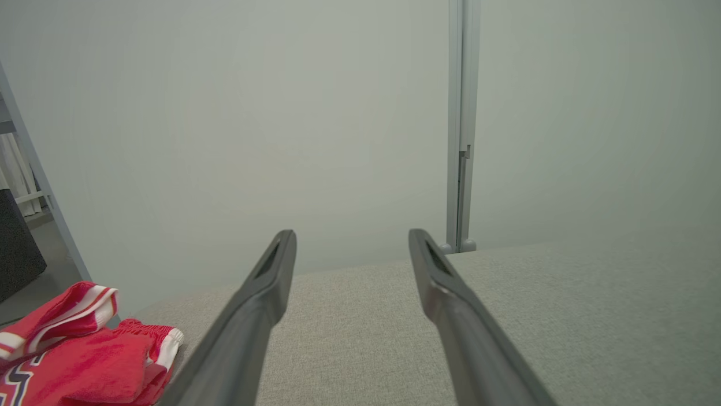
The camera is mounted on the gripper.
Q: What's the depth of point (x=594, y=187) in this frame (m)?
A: 0.734 m, roughly.
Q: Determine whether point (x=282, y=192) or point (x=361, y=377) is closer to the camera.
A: Point (x=361, y=377) is nearer the lens.
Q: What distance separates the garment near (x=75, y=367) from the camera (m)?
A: 0.186 m or so.
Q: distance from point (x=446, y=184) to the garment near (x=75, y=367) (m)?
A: Straight line: 0.691 m.
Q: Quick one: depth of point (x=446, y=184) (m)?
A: Point (x=446, y=184) sits about 0.708 m away.
